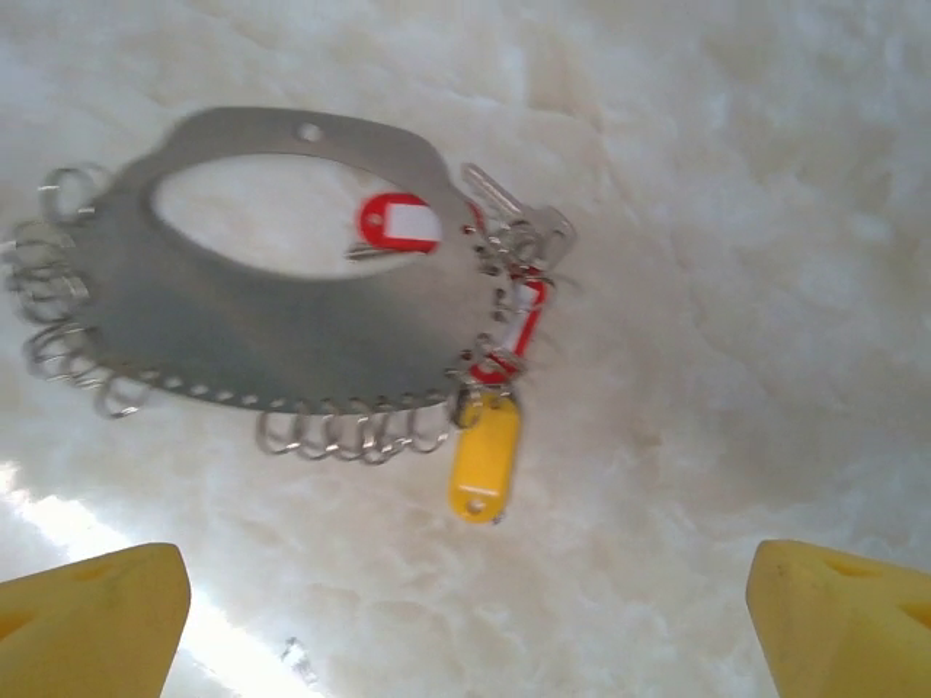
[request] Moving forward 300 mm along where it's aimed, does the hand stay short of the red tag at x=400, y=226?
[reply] no
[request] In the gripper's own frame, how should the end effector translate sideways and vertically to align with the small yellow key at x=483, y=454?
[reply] 7 mm to the right, 55 mm down
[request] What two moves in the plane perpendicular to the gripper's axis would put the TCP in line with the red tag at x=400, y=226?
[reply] 25 mm to the left, 20 mm up
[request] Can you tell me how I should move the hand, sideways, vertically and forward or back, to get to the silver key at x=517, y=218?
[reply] 21 mm to the right, 22 mm up, 161 mm forward
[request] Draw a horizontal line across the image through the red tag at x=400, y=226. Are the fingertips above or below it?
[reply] below
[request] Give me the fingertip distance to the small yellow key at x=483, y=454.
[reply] roughly 123 mm
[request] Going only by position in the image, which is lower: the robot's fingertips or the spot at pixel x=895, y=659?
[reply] the spot at pixel x=895, y=659
